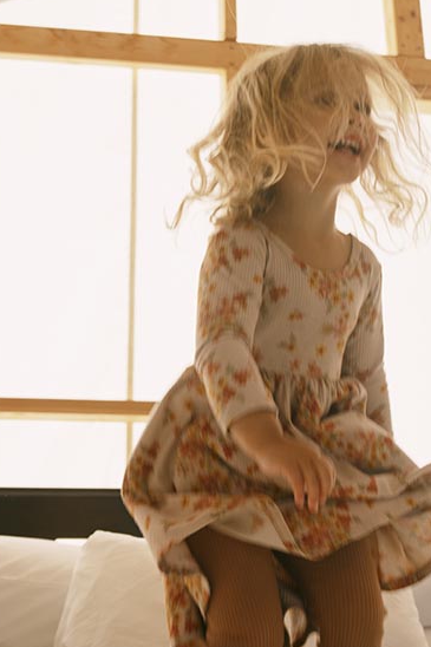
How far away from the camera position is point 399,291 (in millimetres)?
3610

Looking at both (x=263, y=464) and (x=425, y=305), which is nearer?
(x=263, y=464)

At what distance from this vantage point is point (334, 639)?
1296mm

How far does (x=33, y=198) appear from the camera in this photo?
3.39 m

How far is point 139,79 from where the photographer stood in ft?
11.7

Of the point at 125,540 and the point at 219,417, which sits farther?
the point at 125,540

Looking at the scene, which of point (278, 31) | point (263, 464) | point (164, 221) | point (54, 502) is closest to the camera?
point (263, 464)

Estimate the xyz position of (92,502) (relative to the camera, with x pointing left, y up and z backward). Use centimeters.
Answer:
(29, -41, -242)

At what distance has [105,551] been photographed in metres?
1.72

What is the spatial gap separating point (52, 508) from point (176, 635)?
111 cm

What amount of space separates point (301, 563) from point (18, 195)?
7.46 feet

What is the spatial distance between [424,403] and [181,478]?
227cm

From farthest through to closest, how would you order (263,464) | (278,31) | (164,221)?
(278,31) → (164,221) → (263,464)

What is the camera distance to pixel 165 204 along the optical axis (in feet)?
11.4

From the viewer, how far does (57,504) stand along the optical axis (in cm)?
241

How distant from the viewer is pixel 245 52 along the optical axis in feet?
11.7

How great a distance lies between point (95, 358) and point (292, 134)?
6.23ft

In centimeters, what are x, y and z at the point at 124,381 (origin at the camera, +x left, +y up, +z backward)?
(29, -18, -332)

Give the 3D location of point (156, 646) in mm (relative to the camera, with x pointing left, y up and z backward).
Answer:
(88, -472, -1552)

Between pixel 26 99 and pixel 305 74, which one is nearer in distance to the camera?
pixel 305 74

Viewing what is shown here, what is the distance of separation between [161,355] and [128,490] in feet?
6.46

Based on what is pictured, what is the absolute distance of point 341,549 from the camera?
133 cm

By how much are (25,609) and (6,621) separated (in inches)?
1.4
